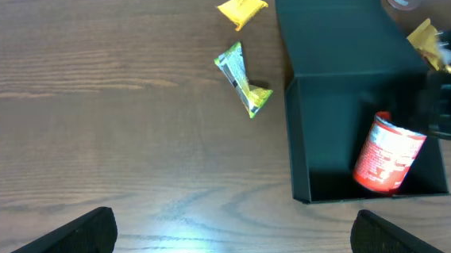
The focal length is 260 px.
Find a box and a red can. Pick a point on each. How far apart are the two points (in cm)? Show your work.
Box: pixel (360, 67), depth ≈ 37.5 cm
Red can: pixel (393, 143), depth ≈ 34.6 cm
Difference in the image plane ≈ 11.4 cm
Depth difference = 37.5 − 34.6 = 2.9 cm
Total distance = √(difference in the image plane² + depth difference²) = √(11.4² + 2.9²) = 11.8 cm
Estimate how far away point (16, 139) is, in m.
0.438
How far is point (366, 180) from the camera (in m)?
0.376
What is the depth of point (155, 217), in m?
0.417
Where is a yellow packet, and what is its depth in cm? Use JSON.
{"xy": [240, 8], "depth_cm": 45.4}
